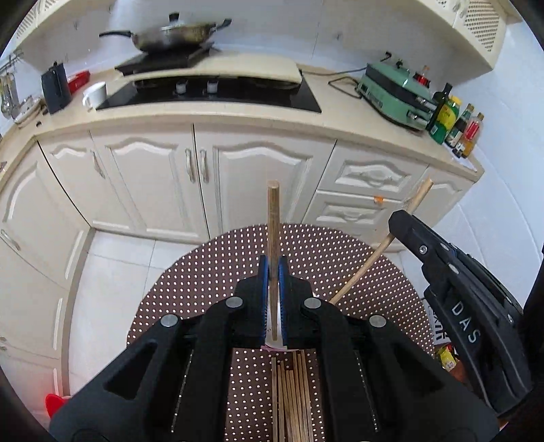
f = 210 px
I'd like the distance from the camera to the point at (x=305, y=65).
About 81.3 cm
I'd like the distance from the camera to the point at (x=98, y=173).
About 59.8 cm
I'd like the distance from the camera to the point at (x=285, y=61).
About 63.9 cm
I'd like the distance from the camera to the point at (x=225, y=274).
About 32.4 cm
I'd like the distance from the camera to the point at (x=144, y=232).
About 94.2 cm
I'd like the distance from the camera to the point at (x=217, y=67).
About 50.6 cm
